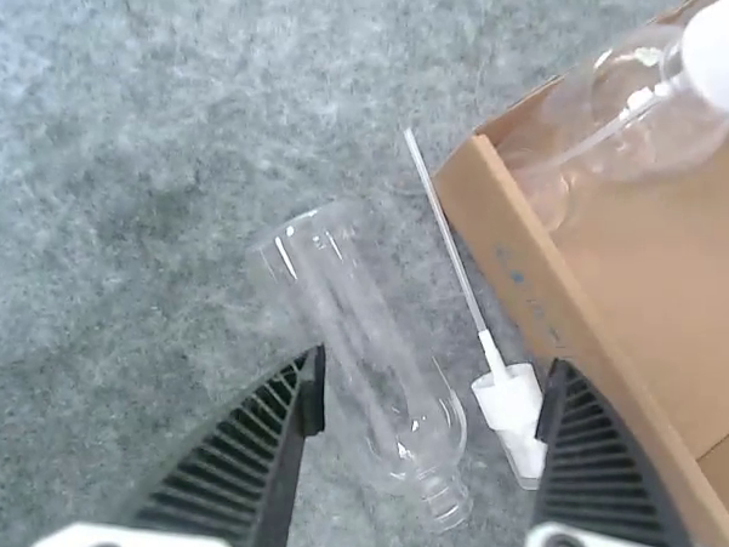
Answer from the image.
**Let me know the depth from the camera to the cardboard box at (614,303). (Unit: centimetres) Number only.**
26.1

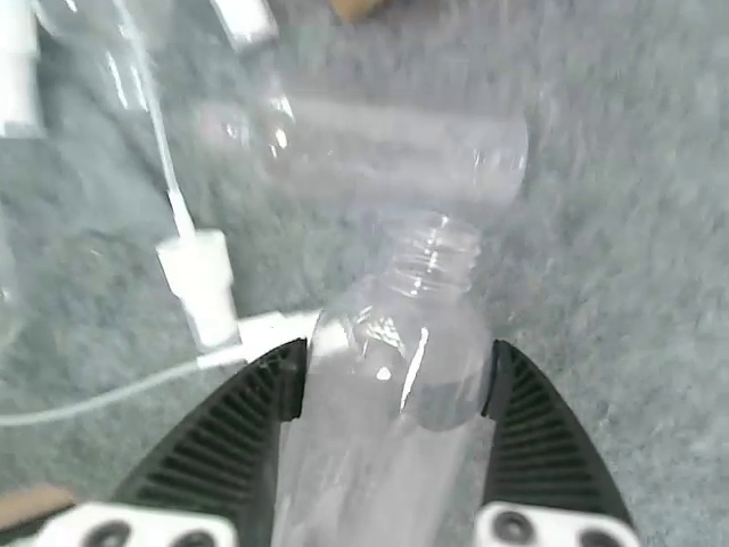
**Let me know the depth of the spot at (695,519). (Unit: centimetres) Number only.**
26.1

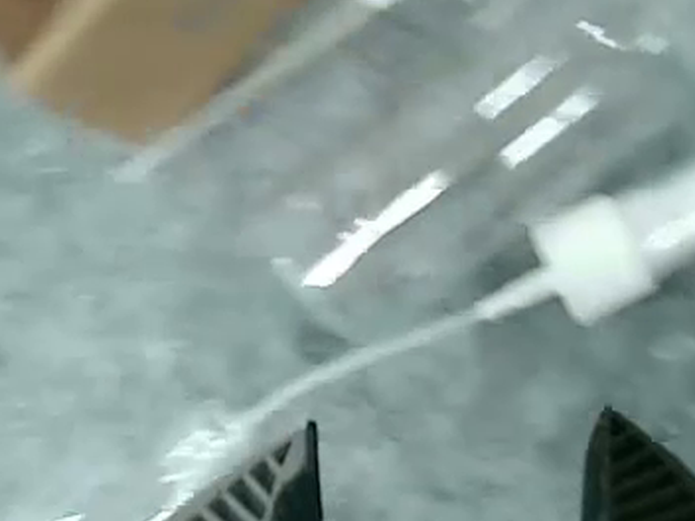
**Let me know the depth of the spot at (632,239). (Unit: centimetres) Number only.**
18.1

